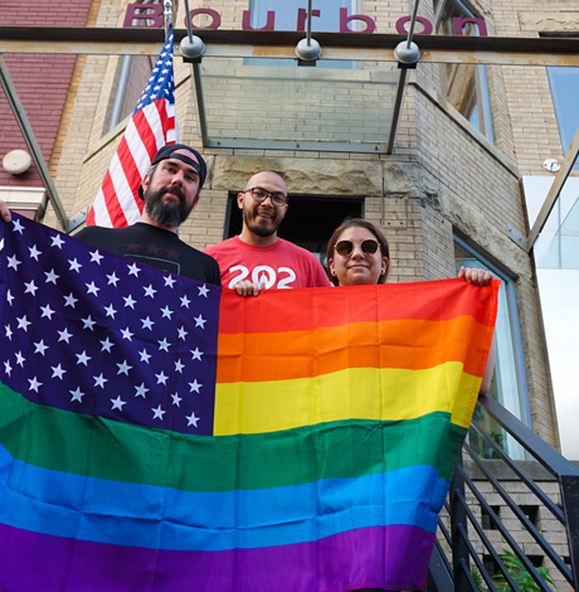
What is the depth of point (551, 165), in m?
9.04
